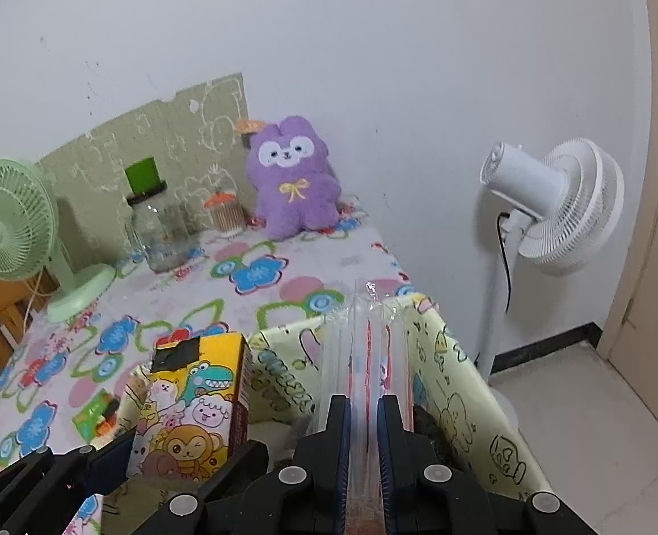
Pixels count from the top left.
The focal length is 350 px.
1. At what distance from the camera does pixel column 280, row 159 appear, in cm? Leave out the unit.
54.7
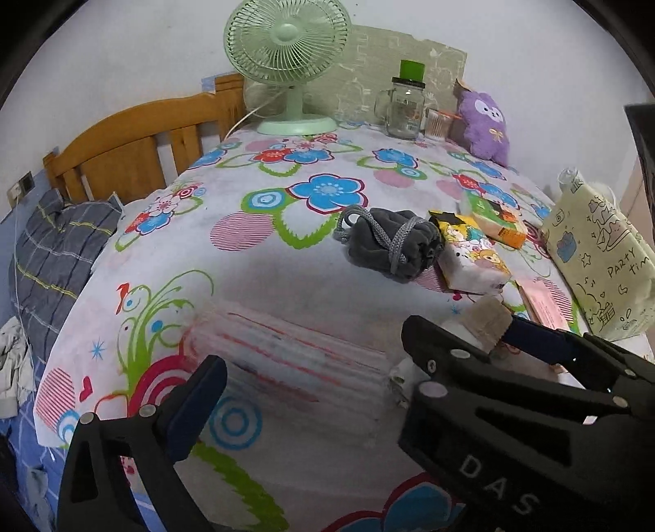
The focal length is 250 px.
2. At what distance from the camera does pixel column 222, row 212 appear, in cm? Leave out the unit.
22.2
